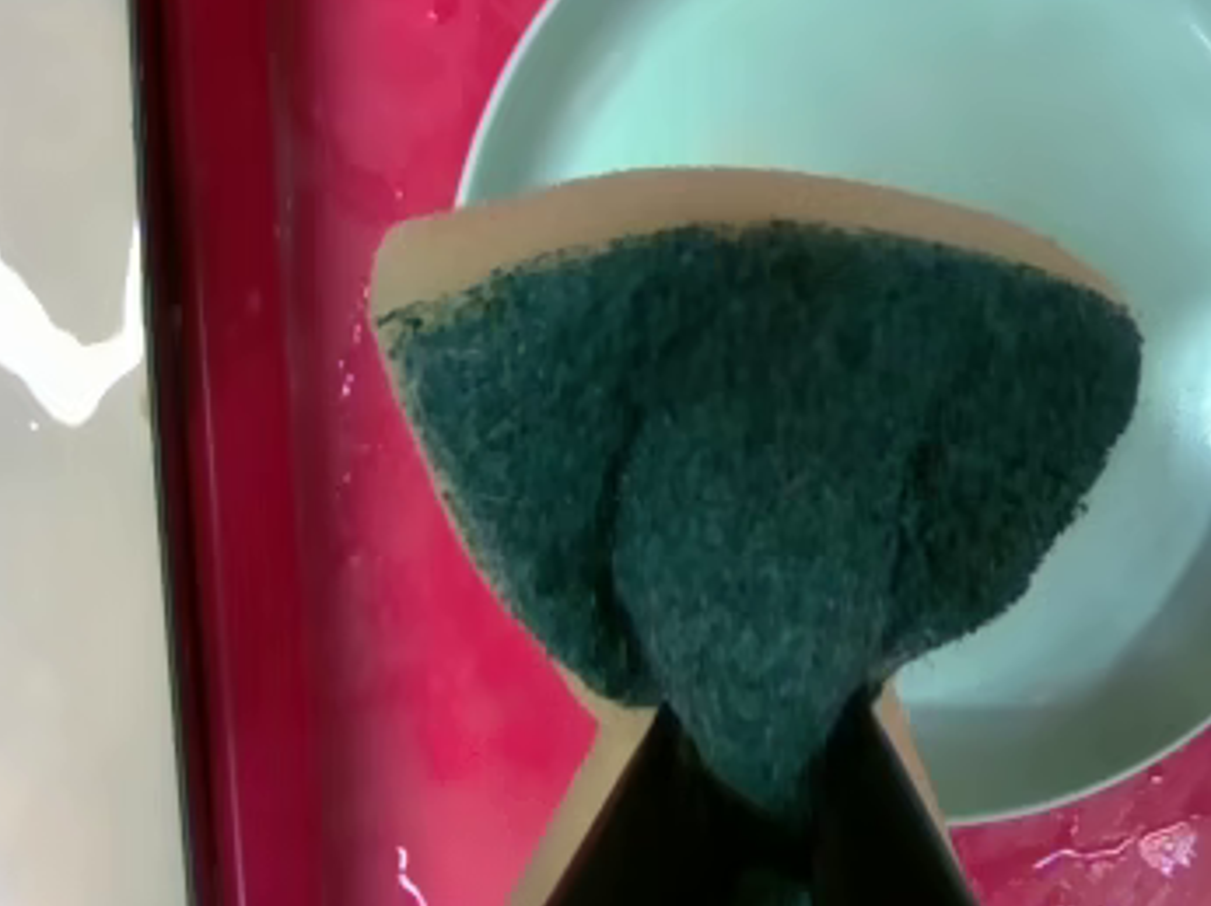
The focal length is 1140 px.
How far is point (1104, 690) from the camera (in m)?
0.23
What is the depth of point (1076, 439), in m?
0.08
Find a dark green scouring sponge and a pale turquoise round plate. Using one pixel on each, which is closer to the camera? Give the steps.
Dark green scouring sponge: pixel (764, 421), depth ≈ 7.5 cm
Pale turquoise round plate: pixel (929, 1), depth ≈ 21.6 cm
Depths: 7.5 < 21.6
Closer: dark green scouring sponge
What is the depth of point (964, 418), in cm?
7.8
